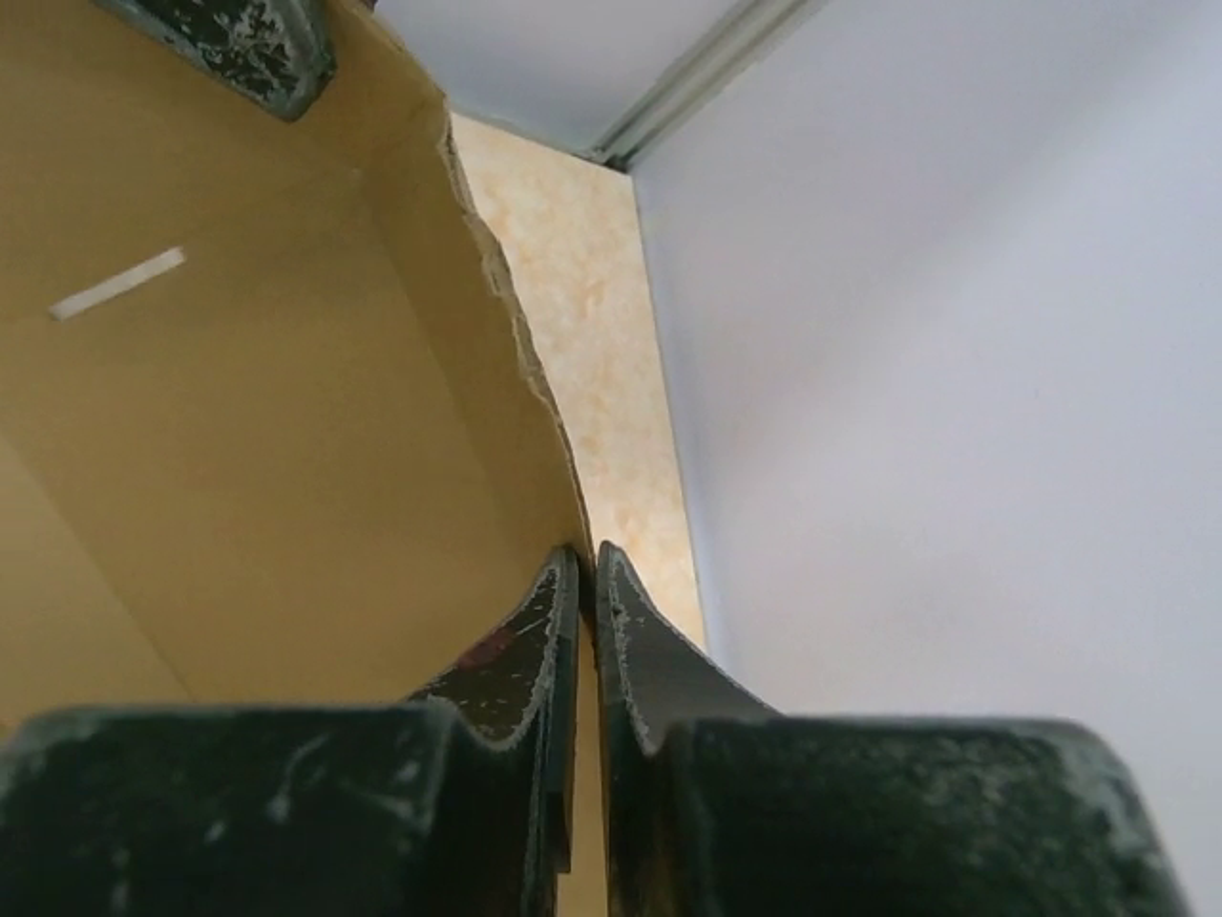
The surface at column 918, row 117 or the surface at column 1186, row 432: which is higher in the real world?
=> The surface at column 1186, row 432
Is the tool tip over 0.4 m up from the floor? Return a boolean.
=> False
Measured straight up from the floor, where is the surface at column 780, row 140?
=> About 0.143 m
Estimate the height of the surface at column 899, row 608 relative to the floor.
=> About 0.157 m
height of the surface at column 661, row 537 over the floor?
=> About 0.000 m
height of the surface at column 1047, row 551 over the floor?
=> About 0.254 m
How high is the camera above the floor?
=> About 0.432 m
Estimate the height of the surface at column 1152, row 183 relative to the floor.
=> About 0.350 m
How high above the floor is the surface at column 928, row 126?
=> About 0.251 m
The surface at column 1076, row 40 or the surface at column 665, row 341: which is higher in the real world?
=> The surface at column 1076, row 40
